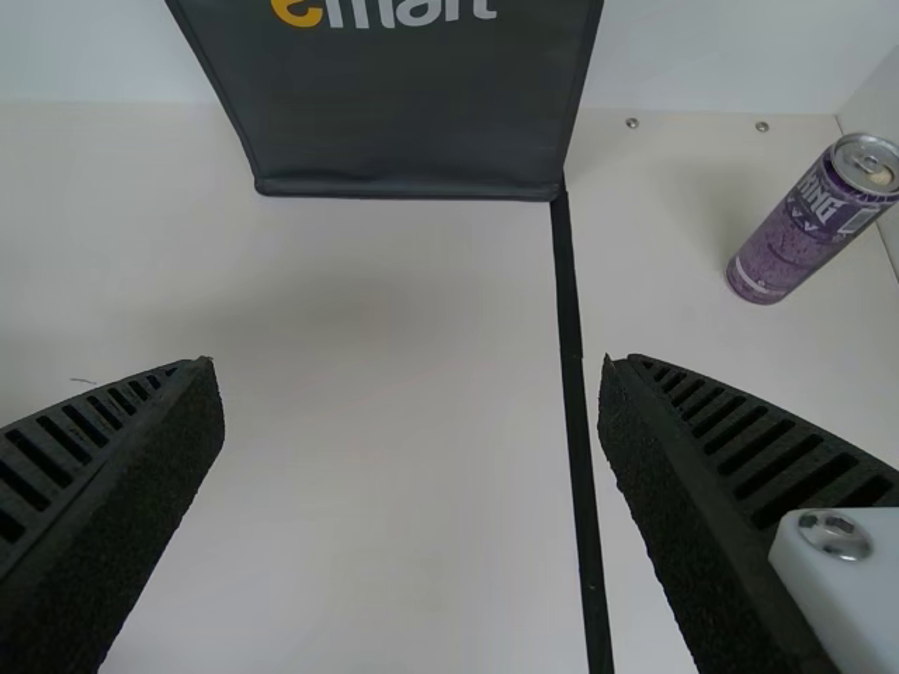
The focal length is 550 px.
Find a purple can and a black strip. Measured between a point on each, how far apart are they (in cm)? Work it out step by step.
Purple can: pixel (850, 186), depth ~ 36.2 cm
Black strip: pixel (563, 252), depth ~ 51.5 cm
Difference in the image plane ~ 16.1 cm
Depth difference = 51.5 - 36.2 = 15.3 cm
Total distance = sqrt(difference in the image plane**2 + depth difference**2) = sqrt(16.1**2 + 15.3**2) = 22.2 cm
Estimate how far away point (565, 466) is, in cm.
43.0
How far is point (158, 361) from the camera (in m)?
0.47
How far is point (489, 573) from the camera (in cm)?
39.7
